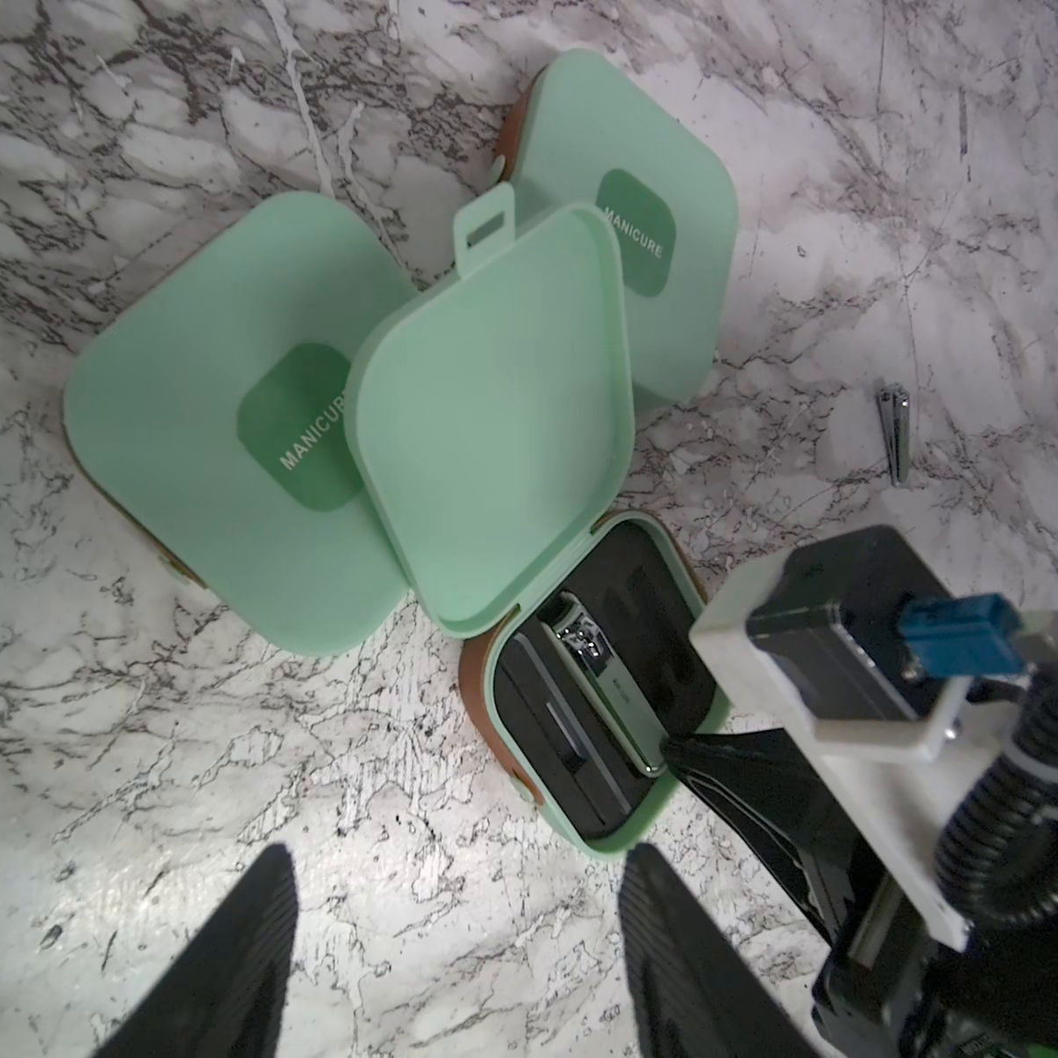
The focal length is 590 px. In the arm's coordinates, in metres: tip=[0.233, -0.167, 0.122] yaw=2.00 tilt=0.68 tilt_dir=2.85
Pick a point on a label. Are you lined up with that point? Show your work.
Label: pixel (637, 214)
Where the gripper would land if lowered straight down: (285, 710)
Offset right in the picture: about 0.127 m
Offset up in the picture: about 0.169 m
Picture right, in the arm's axes = (cos(yaw), sin(yaw)) = (cos(2.00), sin(2.00)) = (-0.416, 0.909)
Picture up, in the arm's axes = (-sin(yaw), cos(yaw)) = (-0.909, -0.416)
Move = offset right * picture right + offset up * picture up = 0.127 * (-0.416, 0.909) + 0.169 * (-0.909, -0.416) = (-0.206, 0.045) m
New position = tip + move = (0.233, -0.167) + (-0.206, 0.045) = (0.027, -0.122) m
Length of the move = sqrt((-0.206)^2 + 0.045^2) = 0.211 m
Lined up (within 0.02 m)? 0.211 >= 0.02, so no
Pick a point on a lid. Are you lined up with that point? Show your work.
Lid: pixel (491, 416)
Where the gripper would land if lowered straight down: (285, 710)
Offset right in the picture: about 0.050 m
Offset up in the picture: about 0.086 m
Picture right, in the arm's axes = (cos(yaw), sin(yaw)) = (cos(2.00), sin(2.00)) = (-0.416, 0.909)
Picture up, in the arm's axes = (-sin(yaw), cos(yaw)) = (-0.909, -0.416)
Move = offset right * picture right + offset up * picture up = 0.050 * (-0.416, 0.909) + 0.086 * (-0.909, -0.416) = (-0.099, 0.010) m
New position = tip + move = (0.233, -0.167) + (-0.099, 0.010) = (0.134, -0.157) m
Length of the move = sqrt((-0.099)^2 + 0.010^2) = 0.100 m
Lined up (within 0.02 m)? 0.100 >= 0.02, so no
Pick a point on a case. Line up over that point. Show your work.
Case: pixel (591, 145)
Where the gripper would land if lowered straight down: (285, 710)
Offset right in the picture: about 0.104 m
Offset up in the picture: about 0.188 m
Picture right, in the arm's axes = (cos(yaw), sin(yaw)) = (cos(2.00), sin(2.00)) = (-0.416, 0.909)
Picture up, in the arm's axes = (-sin(yaw), cos(yaw)) = (-0.909, -0.416)
Move = offset right * picture right + offset up * picture up = 0.104 * (-0.416, 0.909) + 0.188 * (-0.909, -0.416) = (-0.214, 0.016) m
New position = tip + move = (0.233, -0.167) + (-0.214, 0.016) = (0.019, -0.151) m
Length of the move = sqrt((-0.214)^2 + 0.016^2) = 0.215 m
Lined up before the move (within 0.02 m)? 0.215 >= 0.02, so no
